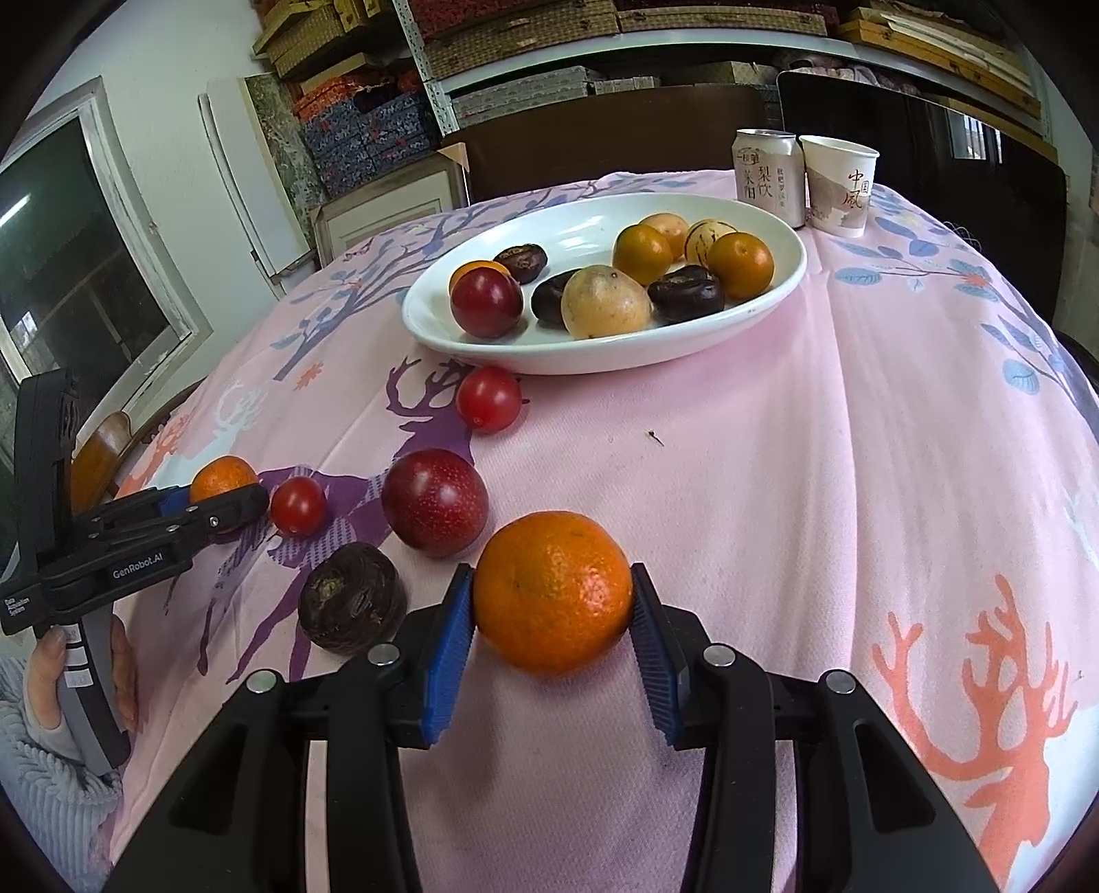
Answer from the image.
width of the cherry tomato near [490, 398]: 0.028 meters
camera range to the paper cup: 0.210 meters
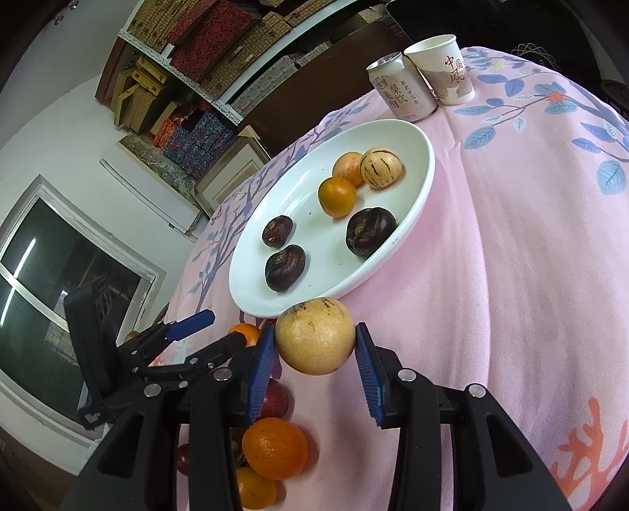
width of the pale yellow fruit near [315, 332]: 0.038 meters
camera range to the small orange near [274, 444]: 0.115 meters
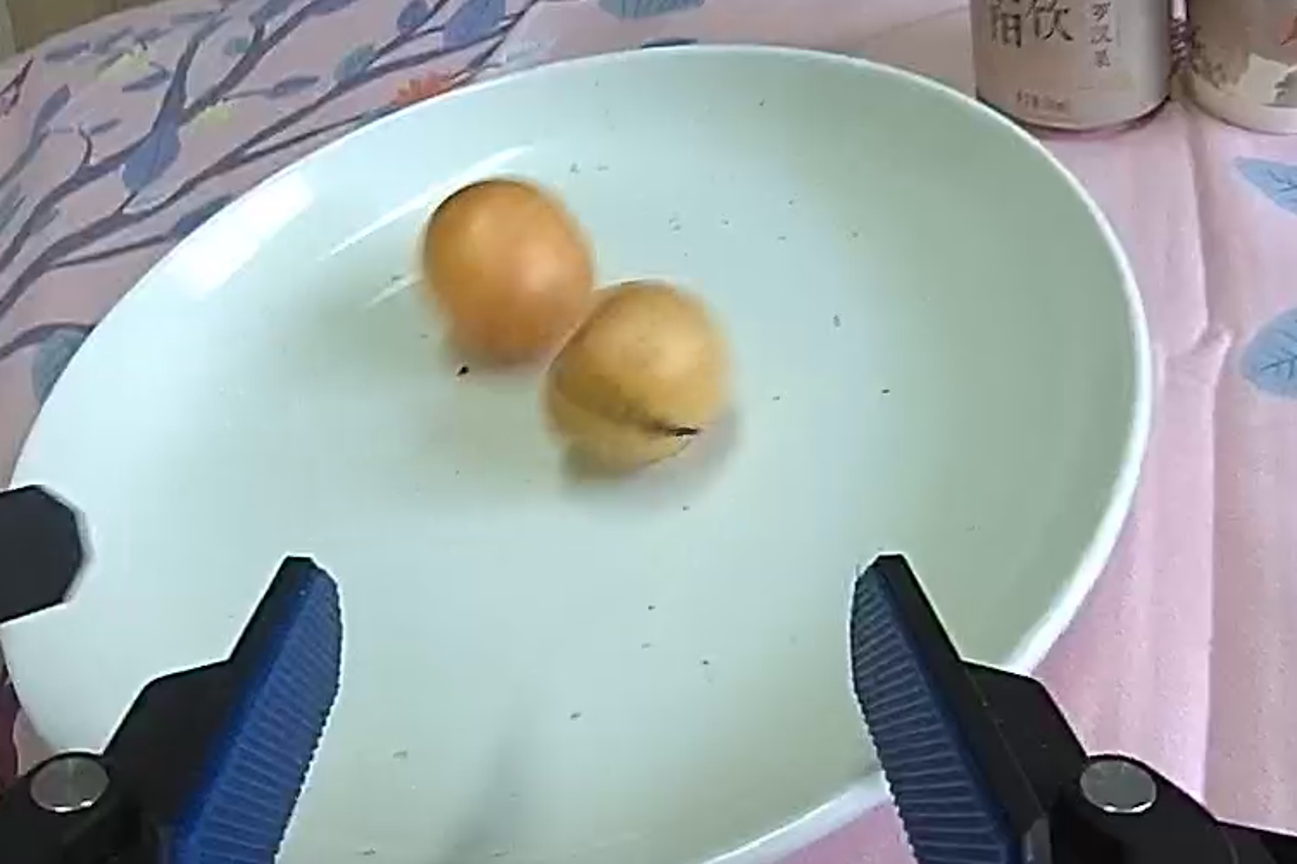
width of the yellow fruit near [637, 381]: 0.040 meters
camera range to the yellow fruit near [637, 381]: 0.206 meters
